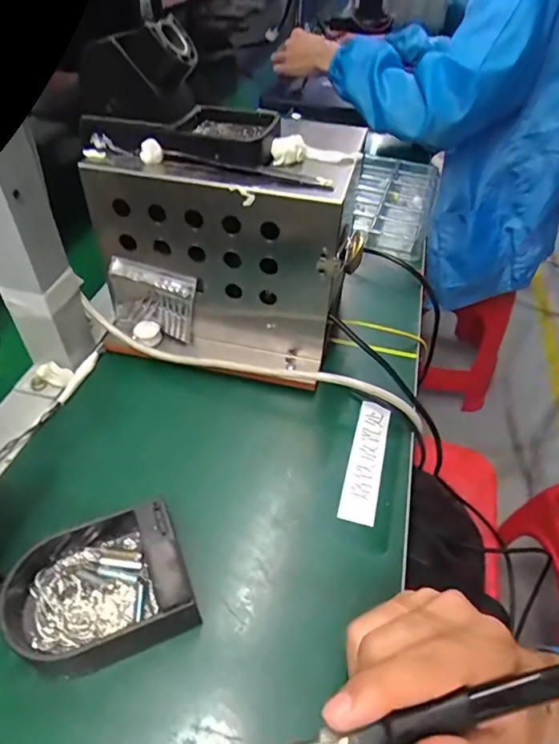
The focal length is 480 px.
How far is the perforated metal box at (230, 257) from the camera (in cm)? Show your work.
Edges: (78, 169), (360, 169)
Physical span ≈ 24.5 cm
Span in pixels = 360 - 78 = 282 px
Depth = focal length × physical span / span in pixels = 480 × 24.5 / 282 = 41.7 cm
